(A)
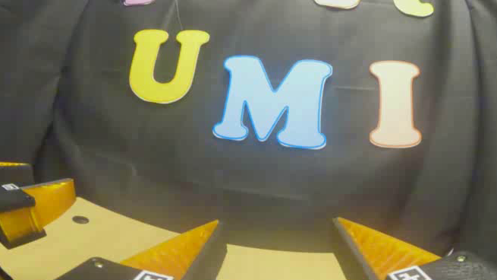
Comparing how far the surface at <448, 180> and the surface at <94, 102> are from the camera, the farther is the surface at <94, 102>.
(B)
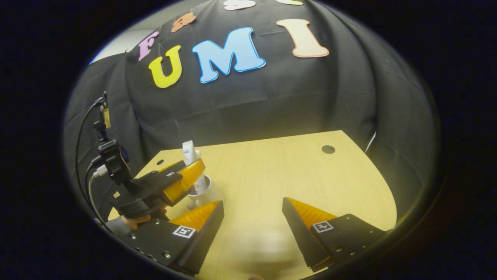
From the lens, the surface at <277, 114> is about 56.7 centimeters away.
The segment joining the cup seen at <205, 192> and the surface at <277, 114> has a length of 48.3 centimeters.
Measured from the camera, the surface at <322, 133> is 52.4 centimeters away.
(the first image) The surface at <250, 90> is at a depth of 77.8 centimeters.
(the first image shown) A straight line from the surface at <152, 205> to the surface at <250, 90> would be 57.5 centimeters long.
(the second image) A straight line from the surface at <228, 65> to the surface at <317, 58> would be 42.1 centimeters long.
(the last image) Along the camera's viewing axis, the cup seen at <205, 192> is 24.4 centimeters out.
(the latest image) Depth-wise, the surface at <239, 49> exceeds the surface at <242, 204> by 14.0 centimeters.
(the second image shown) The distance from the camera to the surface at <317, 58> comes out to 36.3 centimeters.
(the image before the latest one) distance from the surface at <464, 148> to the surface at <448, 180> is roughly 13.9 centimeters
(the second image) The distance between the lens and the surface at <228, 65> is 49.8 centimeters.
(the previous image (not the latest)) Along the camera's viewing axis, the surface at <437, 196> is 60.3 centimeters out.
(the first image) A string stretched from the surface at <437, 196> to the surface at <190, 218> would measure 81.9 centimeters.
